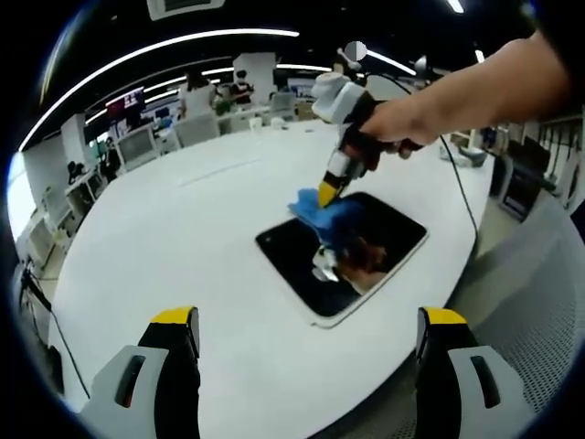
camera range gap the spot at pixel <288, 59> over the spot at pixel <291, 306> (metres) = 4.012
measured distance the spot at pixel <291, 306> to the spot at pixel <207, 347> (metres) = 0.101
camera-to-spot at pixel <186, 166> distance (metres) = 0.598
